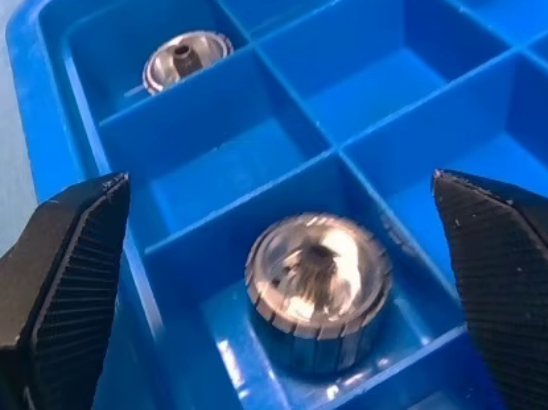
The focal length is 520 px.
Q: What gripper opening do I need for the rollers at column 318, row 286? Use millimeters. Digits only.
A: 32
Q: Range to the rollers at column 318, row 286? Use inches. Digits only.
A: 4.8
